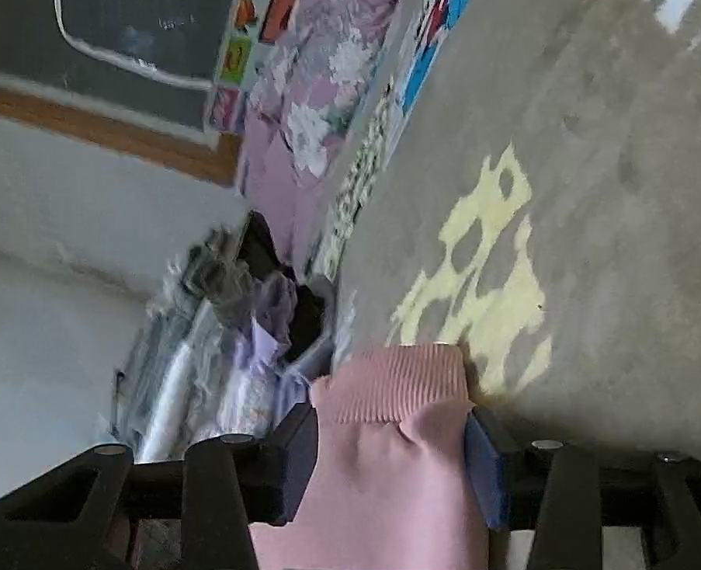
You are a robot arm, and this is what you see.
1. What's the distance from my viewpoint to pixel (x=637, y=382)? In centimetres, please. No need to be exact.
approx. 11 cm
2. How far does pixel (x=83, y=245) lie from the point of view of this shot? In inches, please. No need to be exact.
approx. 92 in
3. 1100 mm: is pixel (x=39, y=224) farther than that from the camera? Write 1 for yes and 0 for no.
1
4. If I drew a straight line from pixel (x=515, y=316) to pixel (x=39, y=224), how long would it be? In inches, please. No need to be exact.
approx. 100 in
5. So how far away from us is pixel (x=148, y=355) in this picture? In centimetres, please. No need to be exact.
approx. 56 cm
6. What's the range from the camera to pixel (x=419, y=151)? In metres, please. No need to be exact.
approx. 0.40 m
